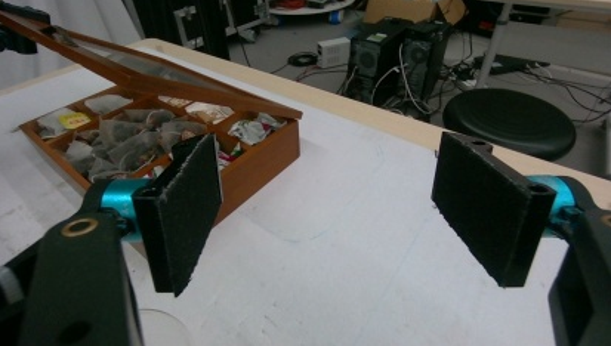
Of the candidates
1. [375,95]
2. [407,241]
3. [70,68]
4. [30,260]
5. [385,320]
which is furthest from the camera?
[375,95]

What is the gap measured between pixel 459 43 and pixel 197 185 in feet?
8.631

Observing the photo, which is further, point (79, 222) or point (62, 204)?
point (62, 204)

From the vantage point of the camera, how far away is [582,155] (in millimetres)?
1414

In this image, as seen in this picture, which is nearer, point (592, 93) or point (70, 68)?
point (70, 68)

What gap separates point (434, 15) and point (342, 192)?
232.4cm

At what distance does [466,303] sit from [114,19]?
2.080 m

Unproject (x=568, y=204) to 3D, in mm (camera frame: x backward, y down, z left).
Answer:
(-80, 8, -66)

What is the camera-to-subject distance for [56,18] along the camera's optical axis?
1513 mm

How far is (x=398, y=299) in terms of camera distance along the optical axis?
25.3 cm

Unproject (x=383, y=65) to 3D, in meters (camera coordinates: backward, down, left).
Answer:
(-1.596, -0.533, -0.389)

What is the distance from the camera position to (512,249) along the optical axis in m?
0.077

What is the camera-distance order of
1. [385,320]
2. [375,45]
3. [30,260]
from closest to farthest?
[30,260]
[385,320]
[375,45]

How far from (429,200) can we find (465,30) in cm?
265.9

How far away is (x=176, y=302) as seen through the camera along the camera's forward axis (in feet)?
0.839

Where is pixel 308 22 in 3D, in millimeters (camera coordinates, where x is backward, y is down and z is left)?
(-2789, -1310, -26)

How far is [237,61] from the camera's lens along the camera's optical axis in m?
2.221

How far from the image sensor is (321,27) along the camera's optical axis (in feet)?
8.836

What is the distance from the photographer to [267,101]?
1.156 feet

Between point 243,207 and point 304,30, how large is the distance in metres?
2.642

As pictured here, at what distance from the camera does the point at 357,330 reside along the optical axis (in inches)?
9.29

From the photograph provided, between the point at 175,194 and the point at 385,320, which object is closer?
the point at 175,194

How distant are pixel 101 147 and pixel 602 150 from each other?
188.8cm
